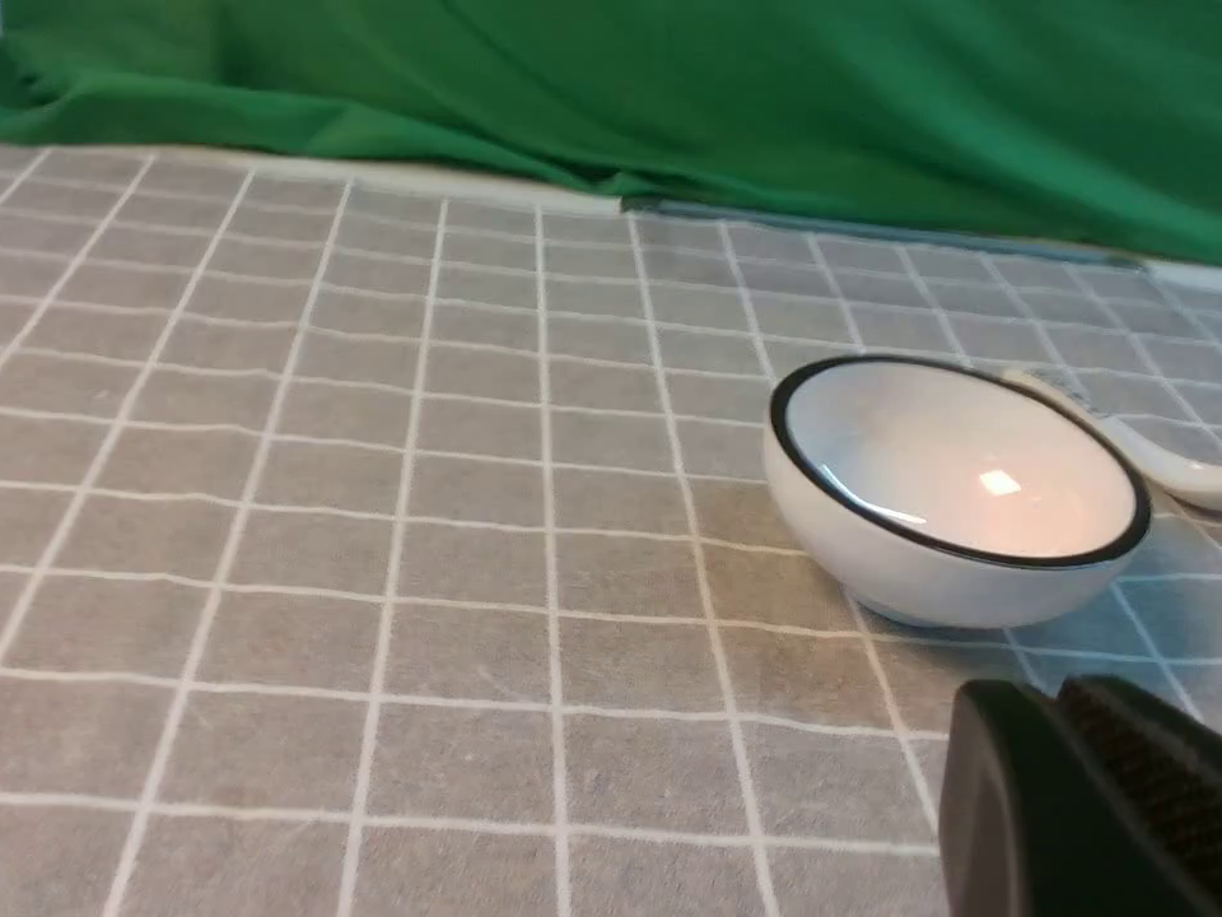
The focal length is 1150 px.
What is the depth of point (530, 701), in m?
0.310
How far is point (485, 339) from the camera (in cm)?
47.2
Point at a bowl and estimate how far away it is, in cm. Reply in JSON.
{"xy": [957, 498], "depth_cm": 38.4}
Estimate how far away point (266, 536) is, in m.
0.352
